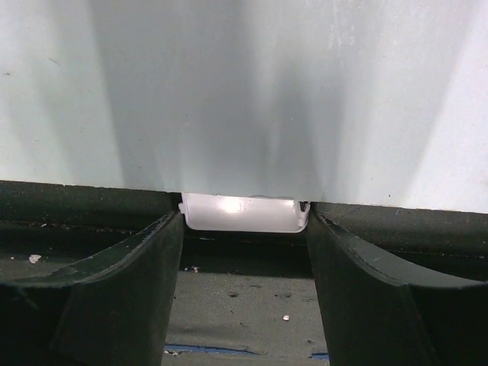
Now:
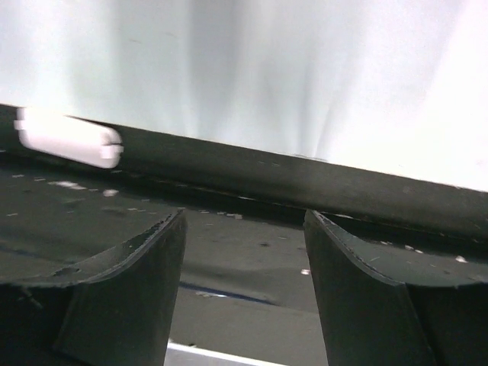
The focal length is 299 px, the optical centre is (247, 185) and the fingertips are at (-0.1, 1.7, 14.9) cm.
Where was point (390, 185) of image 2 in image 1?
[379, 215]
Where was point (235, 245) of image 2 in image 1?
[202, 299]
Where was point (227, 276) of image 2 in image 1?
[197, 330]
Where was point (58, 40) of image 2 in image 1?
out of view
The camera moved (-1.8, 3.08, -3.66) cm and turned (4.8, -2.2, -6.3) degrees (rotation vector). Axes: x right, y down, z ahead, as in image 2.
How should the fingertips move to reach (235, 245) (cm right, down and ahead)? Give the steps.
In image 1: (202, 299)
Lens distortion: small
Without the rotation = (202, 299) rotated by (-4.8, 2.2, 6.3) degrees = (198, 323)
Shift in y = 323 − 245 = 78 px
Pixels from centre = 323 − 185 = 138 px
Depth = (focal length × move down − pixels from centre × move ahead) ÷ shift = (299 × 3.08 − 138 × (-3.66)) ÷ 78 = (920.92 − (-505.08)) ÷ 78 = 1426 ÷ 78 = 18.3 cm
Right of the camera = (x − centre x) × depth ÷ focal length = (235 − 247) × 18.3 ÷ 299 = -0.7 cm
Down from the camera = (y − centre y) × depth ÷ focal length = (245 − 185) × 18.3 ÷ 299 = 3.7 cm
Offset = (right, down, depth) − fingertips = (-0.7, 3.7, 18.3) − (-0.1, 1.7, 14.9) = (-0.6, 2.0, 3.4) cm
Would the fingertips close on that exact spot? no
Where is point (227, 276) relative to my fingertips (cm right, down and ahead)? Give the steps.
In image 1: (197, 330)
Lens distortion: small
Without the rotation = (197, 330) rotated by (-4.8, 2.2, 6.3) degrees = (189, 355)
Shift in y = 355 − 276 = 79 px
Pixels from centre = 355 − 185 = 170 px
Depth = (focal length × move down − pixels from centre × move ahead) ÷ shift = (299 × 3.08 − 170 × (-3.66)) ÷ 79 = (920.92 − (-622.2)) ÷ 79 = 1543.12 ÷ 79 = 19.5 cm
Right of the camera = (x − centre x) × depth ÷ focal length = (227 − 247) × 19.5 ÷ 299 = -1.3 cm
Down from the camera = (y − centre y) × depth ÷ focal length = (276 − 185) × 19.5 ÷ 299 = 5.9 cm
Offset = (right, down, depth) − fingertips = (-1.3, 5.9, 19.5) − (-0.1, 1.7, 14.9) = (-1.2, 4.2, 4.6) cm
Would the fingertips close on that exact spot? no
